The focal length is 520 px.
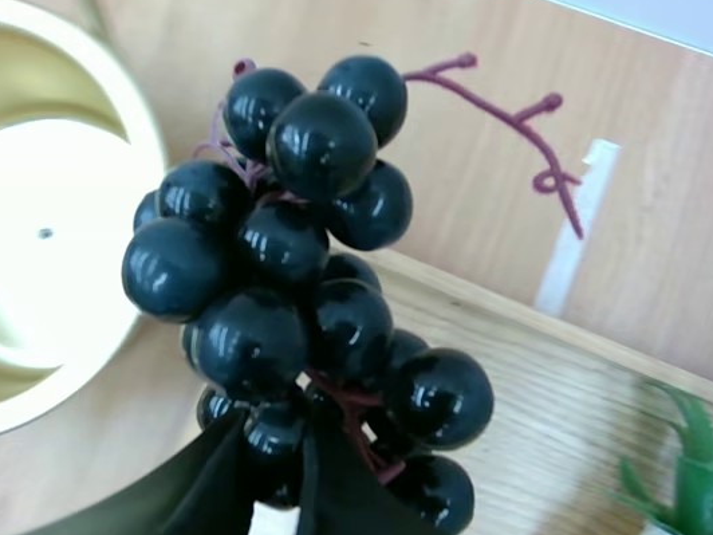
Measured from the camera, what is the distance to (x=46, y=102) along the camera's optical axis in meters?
0.246

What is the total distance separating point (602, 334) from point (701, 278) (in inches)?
2.12

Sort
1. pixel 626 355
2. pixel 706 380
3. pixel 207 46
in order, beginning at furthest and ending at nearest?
pixel 207 46, pixel 706 380, pixel 626 355

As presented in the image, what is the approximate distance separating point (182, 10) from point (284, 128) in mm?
219

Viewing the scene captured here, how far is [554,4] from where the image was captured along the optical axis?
0.266m

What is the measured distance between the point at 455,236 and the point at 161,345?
0.498 feet

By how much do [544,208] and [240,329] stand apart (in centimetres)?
20.0

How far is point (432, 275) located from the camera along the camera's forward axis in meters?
0.227

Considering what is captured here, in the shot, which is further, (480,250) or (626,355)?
(480,250)

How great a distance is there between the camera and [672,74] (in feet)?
0.854

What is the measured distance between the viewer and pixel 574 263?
9.83 inches

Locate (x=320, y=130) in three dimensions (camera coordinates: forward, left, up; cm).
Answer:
(9.4, 0.6, 2.4)

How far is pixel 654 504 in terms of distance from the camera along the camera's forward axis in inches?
8.22

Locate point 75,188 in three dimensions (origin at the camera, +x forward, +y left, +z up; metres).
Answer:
(0.254, 0.140, 0.039)

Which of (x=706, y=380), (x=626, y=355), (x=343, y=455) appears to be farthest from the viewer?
(x=706, y=380)

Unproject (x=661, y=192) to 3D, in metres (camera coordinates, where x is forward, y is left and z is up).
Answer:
(0.253, -0.146, 0.036)

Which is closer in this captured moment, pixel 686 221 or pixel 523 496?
pixel 523 496

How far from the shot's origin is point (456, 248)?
25.2cm

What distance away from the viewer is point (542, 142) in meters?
0.255

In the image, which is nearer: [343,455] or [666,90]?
[343,455]

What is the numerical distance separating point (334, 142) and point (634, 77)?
22.9 centimetres

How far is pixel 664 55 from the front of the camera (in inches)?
10.30

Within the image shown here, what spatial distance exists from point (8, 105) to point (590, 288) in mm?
290
